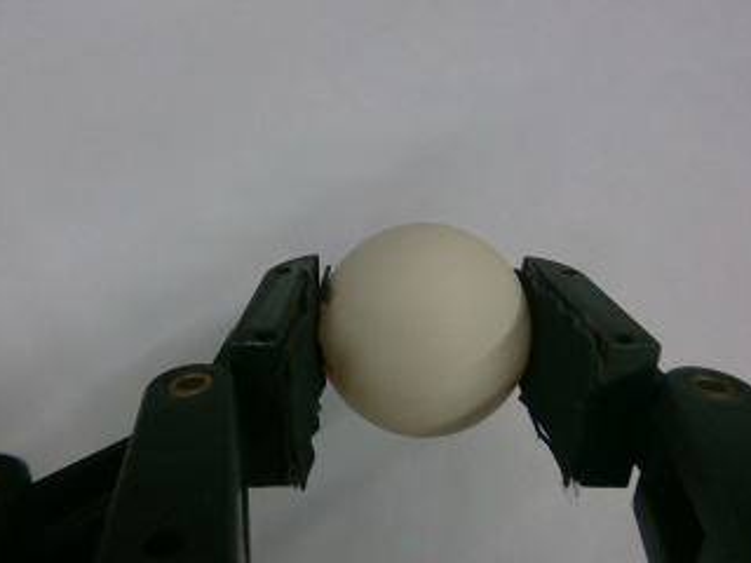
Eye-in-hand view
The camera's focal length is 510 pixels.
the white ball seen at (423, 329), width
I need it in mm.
Roughly 33 millimeters.

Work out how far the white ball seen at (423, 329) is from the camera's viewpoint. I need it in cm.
Roughly 7 centimeters.

